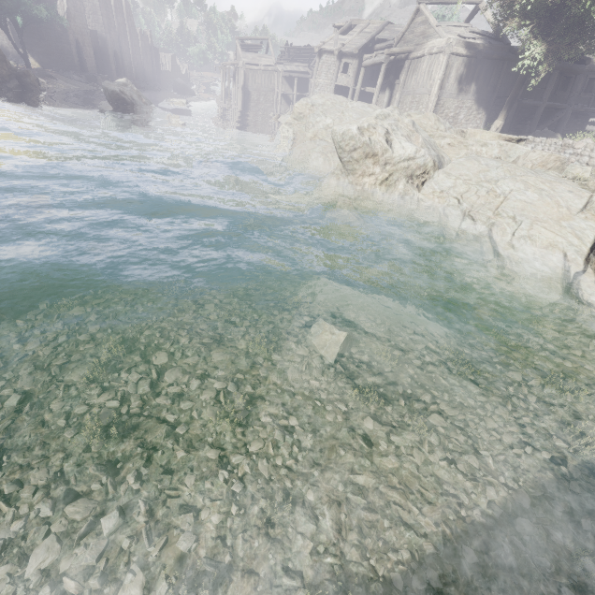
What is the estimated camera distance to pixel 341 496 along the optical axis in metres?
3.18

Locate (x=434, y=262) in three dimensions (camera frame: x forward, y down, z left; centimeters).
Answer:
(949, -112, -434)

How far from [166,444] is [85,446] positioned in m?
0.91

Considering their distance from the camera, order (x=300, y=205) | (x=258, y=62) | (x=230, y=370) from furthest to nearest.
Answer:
(x=258, y=62)
(x=300, y=205)
(x=230, y=370)

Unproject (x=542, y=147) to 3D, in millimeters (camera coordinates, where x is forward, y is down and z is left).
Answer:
(13089, -6569, -10686)

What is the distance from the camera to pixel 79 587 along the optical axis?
2494 mm

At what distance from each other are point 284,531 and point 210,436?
131 cm

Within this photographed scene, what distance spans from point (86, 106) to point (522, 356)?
41.3 m

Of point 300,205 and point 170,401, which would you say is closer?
point 170,401

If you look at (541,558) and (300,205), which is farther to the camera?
(300,205)

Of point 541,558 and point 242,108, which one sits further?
point 242,108

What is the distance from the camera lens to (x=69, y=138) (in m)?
16.9

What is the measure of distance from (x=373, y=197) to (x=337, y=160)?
3.92m

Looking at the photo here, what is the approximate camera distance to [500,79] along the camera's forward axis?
22063mm

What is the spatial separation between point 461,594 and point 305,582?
4.47 feet

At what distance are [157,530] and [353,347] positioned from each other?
352 cm

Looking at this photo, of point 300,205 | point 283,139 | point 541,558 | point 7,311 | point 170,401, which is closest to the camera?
point 541,558

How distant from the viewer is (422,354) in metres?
5.10

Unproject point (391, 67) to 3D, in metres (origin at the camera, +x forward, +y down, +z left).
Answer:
(27.04, -20.76, -8.48)

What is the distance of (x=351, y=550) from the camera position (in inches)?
110

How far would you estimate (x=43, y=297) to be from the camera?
5.45 meters

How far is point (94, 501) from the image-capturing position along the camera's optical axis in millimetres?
2992

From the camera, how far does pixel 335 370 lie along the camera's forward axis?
4638 mm
